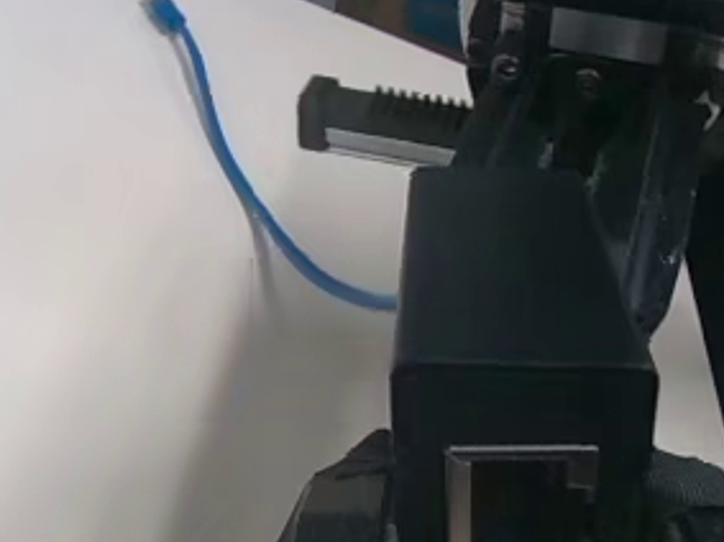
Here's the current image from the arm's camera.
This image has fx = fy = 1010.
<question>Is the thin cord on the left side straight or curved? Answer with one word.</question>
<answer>Curved</answer>
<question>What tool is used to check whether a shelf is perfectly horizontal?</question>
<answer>A spirit level</answer>
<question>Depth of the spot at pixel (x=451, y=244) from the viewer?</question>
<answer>9.4 cm</answer>
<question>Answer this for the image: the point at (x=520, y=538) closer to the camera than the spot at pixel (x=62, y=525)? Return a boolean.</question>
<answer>True</answer>
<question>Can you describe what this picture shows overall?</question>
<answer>A black, boxy piece of equipment with a rectangular opening fills much of the right side, with other dark mechanical parts around it. Behind it is a plain, pale surface with soft shadows, and a slim colored cord runs across the left half.</answer>
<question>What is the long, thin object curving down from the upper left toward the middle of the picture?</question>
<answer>It is a blue cable.</answer>
